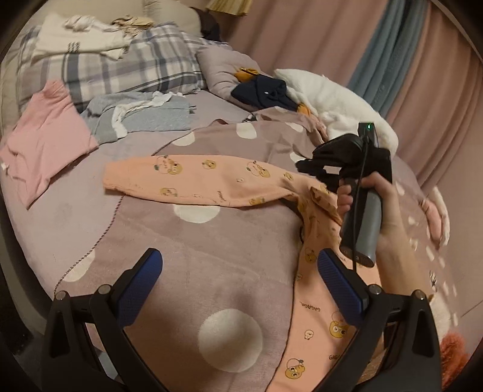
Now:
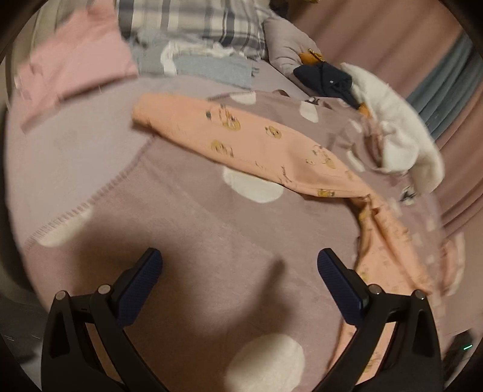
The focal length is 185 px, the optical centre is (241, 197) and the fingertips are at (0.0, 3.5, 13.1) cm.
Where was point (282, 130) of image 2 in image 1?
[217, 160]
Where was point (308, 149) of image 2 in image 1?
[240, 168]
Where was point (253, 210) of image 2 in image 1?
[196, 229]
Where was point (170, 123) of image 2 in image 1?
[130, 184]
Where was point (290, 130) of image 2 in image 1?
[224, 157]
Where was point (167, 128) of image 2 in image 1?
[128, 189]
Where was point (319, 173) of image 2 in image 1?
[248, 187]
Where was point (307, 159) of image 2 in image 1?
[237, 179]
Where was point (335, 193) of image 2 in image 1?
[265, 199]
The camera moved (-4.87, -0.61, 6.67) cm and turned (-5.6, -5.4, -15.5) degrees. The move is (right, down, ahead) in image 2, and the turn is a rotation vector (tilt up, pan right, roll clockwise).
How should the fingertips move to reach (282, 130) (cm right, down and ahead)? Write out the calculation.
Same point in image 1: (217, 160)
Lens distortion: too large to triangulate
Depth by eye ≈ 24.7 cm
Right of the camera ≈ 5.8 cm
Down from the camera ≈ -9.6 cm
From the fingertips = (right, down, depth) - fingertips = (5.8, -9.6, 24.7) - (0.0, 3.5, 13.1) = (5.8, -13.1, 11.6) cm
Between the fingers? no
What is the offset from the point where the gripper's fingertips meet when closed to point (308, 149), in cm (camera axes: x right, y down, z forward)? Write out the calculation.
Same point in image 1: (240, 168)
Lens distortion: too large to triangulate
Depth by eye ≈ 25.1 cm
Right of the camera ≈ 9.6 cm
Down from the camera ≈ -7.0 cm
From the fingertips = (right, down, depth) - fingertips = (9.6, -7.0, 25.1) - (0.0, 3.5, 13.1) = (9.6, -10.5, 12.0) cm
Between the fingers? no
